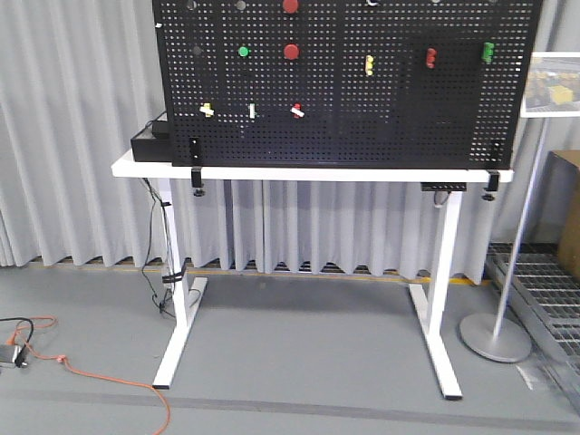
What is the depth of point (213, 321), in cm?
201.3
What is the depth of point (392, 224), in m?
2.17
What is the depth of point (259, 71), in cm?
118.6
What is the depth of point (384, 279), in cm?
222.6
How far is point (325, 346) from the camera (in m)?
1.84
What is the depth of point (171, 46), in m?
1.18
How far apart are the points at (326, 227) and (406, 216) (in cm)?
39.1
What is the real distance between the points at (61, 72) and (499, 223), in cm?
225.9
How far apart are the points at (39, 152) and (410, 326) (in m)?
1.93
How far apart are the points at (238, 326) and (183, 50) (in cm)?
122.8
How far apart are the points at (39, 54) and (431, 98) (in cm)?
168.4
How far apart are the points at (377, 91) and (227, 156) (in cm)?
46.8
